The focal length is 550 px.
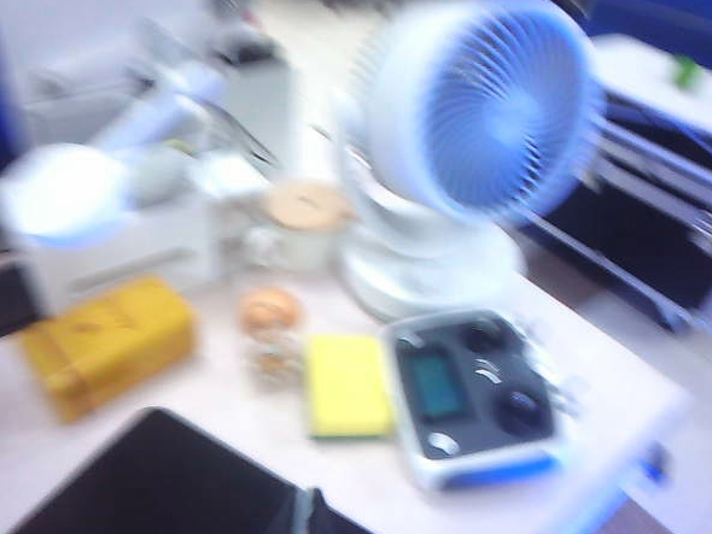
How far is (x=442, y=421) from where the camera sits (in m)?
0.459

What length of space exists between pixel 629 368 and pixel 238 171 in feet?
1.551

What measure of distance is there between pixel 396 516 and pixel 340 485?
5.2 centimetres

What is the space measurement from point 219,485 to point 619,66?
1.663 meters

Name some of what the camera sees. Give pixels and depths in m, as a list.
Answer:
- sponge [348, 386]: 0.495 m

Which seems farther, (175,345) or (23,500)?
(175,345)

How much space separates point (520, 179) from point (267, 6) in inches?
161.89

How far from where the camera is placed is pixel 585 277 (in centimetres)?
195.5

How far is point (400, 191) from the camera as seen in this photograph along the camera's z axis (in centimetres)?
49.8

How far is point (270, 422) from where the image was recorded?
1.639 feet

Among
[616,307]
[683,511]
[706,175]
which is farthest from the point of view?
[616,307]

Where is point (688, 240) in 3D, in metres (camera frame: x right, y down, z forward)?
(0.965, -0.077, 1.601)

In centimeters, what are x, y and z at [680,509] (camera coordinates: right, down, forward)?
(77.5, 58.1, 130.3)

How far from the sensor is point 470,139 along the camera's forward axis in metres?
0.476

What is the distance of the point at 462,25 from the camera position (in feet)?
1.407

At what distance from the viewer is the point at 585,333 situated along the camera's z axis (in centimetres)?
62.3

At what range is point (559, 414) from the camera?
46.0 cm

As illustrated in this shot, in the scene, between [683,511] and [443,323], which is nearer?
[443,323]
